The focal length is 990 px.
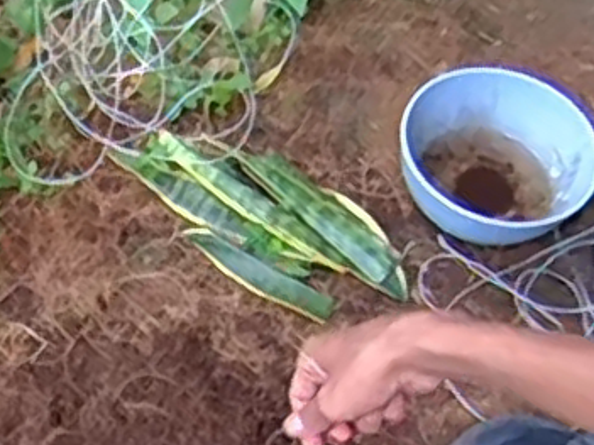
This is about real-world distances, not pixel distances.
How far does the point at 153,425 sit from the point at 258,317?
132 mm

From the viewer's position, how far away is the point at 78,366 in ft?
2.31

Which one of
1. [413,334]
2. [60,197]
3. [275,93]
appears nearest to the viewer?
[413,334]

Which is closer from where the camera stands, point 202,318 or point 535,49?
point 202,318

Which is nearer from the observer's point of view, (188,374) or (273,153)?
(188,374)

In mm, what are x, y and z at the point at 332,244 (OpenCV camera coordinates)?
(27, 17, 766)

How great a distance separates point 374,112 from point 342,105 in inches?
1.13

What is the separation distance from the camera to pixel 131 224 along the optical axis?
785 millimetres

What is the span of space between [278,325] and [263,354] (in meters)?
0.03

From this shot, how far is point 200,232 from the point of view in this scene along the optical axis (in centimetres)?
75.8

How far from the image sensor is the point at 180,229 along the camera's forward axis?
2.569 feet

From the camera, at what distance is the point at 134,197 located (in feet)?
2.61

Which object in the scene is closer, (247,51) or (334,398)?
(334,398)

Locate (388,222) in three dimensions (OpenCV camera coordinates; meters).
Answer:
(0.072, 0.000, 0.803)

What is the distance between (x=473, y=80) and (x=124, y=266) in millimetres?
312

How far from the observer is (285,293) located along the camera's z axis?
74.7 centimetres

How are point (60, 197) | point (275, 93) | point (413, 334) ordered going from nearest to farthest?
point (413, 334), point (60, 197), point (275, 93)

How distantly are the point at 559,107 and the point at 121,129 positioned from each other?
14.12 inches

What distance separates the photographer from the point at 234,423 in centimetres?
65.0

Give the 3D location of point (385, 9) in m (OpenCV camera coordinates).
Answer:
(0.081, -0.198, 0.944)

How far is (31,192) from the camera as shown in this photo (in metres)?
0.79

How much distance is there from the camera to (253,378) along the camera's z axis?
0.70 meters

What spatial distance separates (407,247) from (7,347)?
31.5 centimetres
